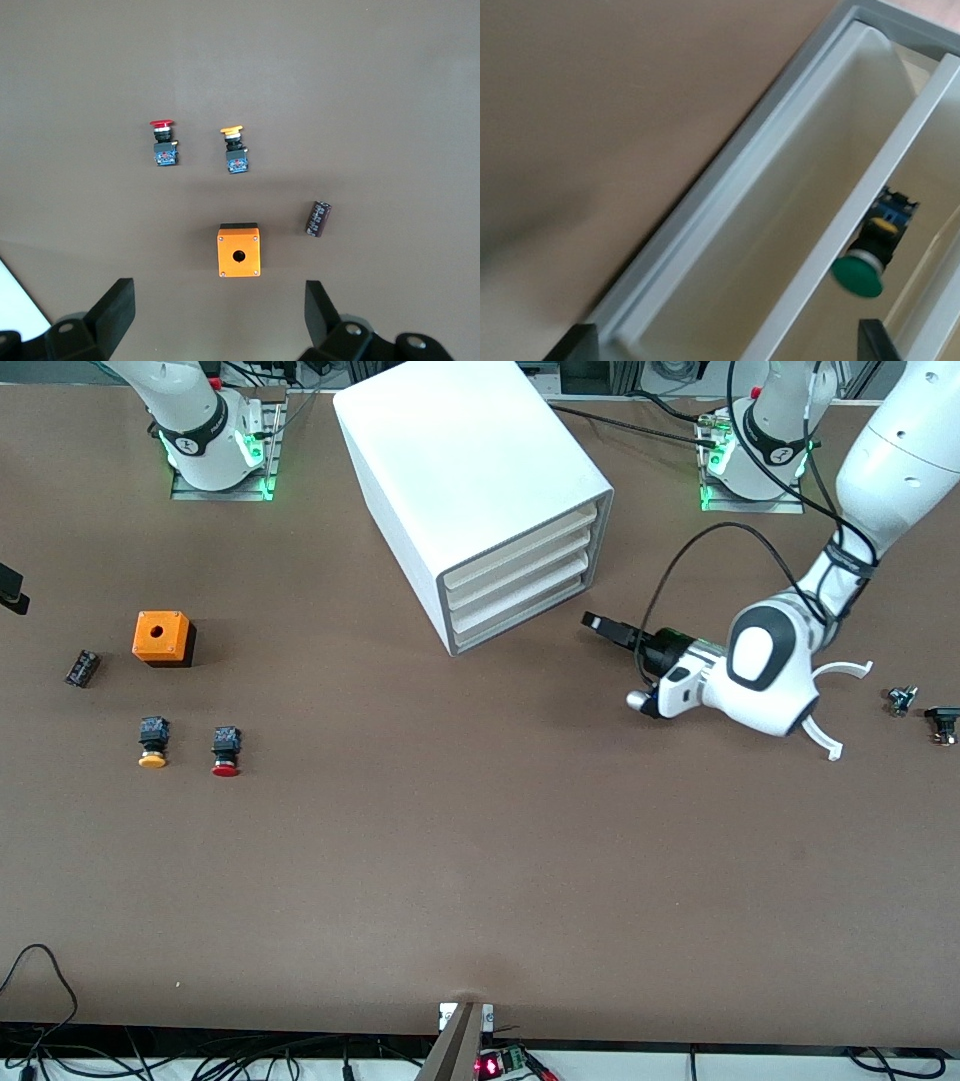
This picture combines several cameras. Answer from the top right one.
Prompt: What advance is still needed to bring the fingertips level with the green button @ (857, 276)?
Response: 9.9 cm.

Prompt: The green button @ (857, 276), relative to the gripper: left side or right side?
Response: Right.

